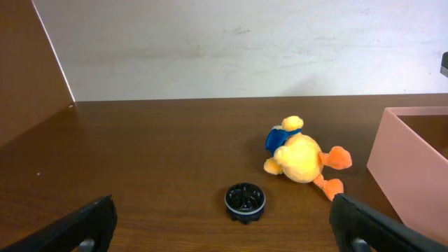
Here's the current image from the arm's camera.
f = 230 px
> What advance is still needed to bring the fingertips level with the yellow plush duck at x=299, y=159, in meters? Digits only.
0.183
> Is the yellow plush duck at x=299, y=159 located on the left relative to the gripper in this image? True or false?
False.
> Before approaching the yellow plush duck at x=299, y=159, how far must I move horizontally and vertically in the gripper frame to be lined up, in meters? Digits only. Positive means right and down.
(0.100, 0.102)
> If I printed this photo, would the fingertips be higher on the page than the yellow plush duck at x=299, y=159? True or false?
False.
